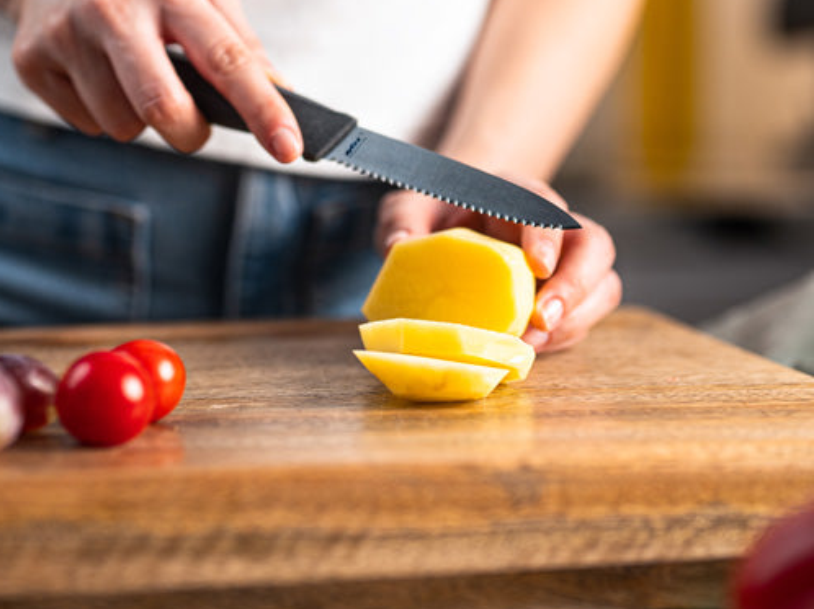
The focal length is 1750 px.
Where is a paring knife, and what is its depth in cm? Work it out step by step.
Location: (386, 157)
Endpoints: (170, 59), (579, 226)
Apparent size = √((579 - 170)² + (226 - 59)²) = 442 px
Physical size ≈ 19.0 cm
Depth = focal length × physical size / apparent size = 1750 × 19.0 / 442 = 75.2 cm
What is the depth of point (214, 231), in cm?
90.0
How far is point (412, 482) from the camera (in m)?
0.612
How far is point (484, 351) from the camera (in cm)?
69.8
